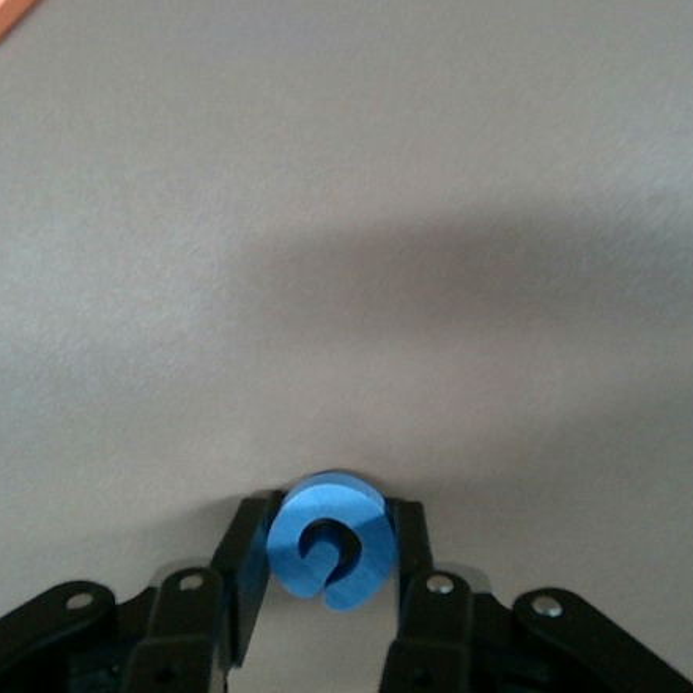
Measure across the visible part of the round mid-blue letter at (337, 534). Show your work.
Actual size ≈ 3.2 cm
Endpoints: (306, 598), (364, 481)
Size in the image = √((364 - 306)² + (598 - 481)²) = 131 px
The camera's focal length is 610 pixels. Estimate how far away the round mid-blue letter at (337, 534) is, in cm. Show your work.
Distance from the camera = focal length · actual size / size in the image = 610 · 3.2 / 131 = 14.9 cm
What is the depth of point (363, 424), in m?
0.160
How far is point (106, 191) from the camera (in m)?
0.156
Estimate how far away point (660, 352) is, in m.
0.159
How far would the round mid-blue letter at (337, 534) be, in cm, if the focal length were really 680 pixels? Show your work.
Distance from the camera = focal length · actual size / size in the image = 680 · 3.2 / 131 = 16.6 cm
